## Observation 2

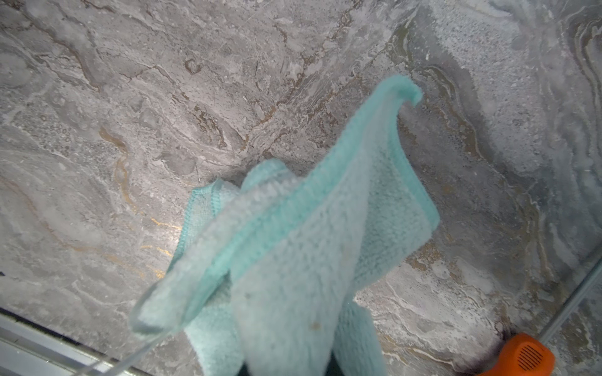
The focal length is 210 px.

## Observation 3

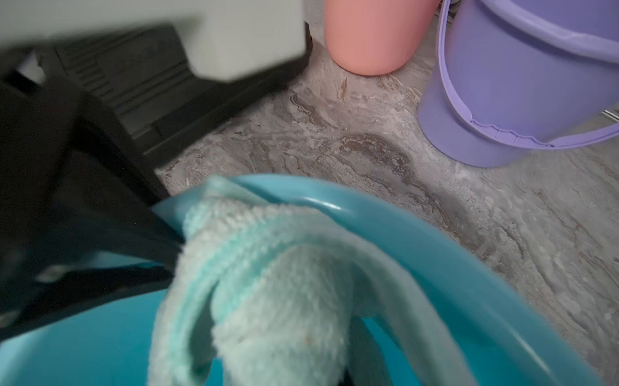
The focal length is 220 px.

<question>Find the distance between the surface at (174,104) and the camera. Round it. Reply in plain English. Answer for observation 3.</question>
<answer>That's 12 in.</answer>
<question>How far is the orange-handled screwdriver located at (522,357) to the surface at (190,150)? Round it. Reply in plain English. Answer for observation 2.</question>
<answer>Approximately 12 in.</answer>
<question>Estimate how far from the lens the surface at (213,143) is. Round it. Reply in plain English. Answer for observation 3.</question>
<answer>That's 14 in.</answer>
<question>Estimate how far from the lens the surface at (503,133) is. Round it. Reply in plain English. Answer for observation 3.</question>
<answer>I'd say 10 in.</answer>
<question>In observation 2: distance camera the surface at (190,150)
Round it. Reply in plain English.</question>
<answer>About 7 in from the camera.</answer>
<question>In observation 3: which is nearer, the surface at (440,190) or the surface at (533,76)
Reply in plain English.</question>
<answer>The surface at (533,76) sits closer.</answer>
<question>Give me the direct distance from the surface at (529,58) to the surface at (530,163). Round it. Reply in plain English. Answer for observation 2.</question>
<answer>Close to 3 in.</answer>
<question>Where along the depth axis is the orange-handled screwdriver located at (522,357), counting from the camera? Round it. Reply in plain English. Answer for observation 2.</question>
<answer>The orange-handled screwdriver located at (522,357) sits about 7 in away.</answer>
